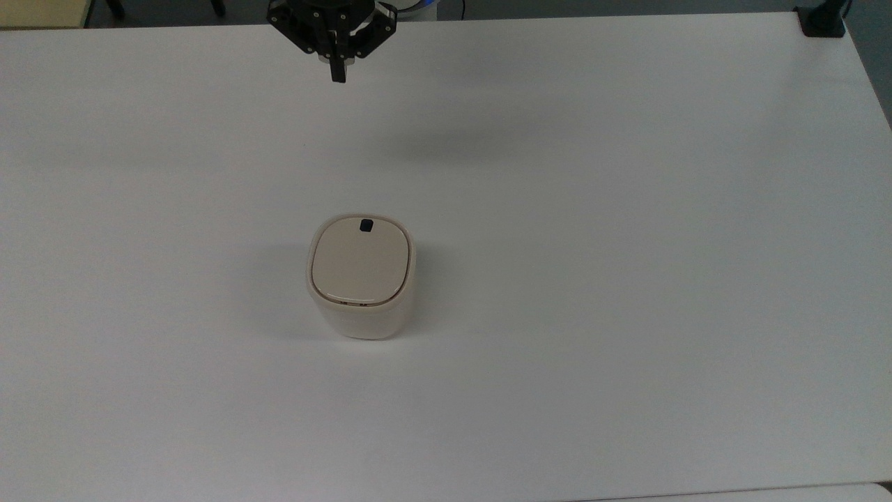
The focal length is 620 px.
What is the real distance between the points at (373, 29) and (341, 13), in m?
0.038
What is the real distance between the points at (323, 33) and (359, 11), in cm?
4.4
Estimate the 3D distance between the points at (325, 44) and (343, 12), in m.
0.054
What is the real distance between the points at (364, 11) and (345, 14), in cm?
1.9
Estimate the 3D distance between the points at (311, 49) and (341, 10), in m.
0.066
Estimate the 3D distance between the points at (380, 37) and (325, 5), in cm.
7.8
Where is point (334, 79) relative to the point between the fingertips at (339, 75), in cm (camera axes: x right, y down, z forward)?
-0.3, 0.7, -0.9
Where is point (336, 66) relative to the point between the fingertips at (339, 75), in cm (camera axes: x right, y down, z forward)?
0.0, -0.6, -1.3
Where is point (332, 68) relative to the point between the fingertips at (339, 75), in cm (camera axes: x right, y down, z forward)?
-0.2, 0.0, -2.5
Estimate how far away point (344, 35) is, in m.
0.608
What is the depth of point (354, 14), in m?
0.591
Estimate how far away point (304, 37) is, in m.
0.624
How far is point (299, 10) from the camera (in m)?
0.590
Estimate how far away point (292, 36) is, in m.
0.619
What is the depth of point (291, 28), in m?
0.609
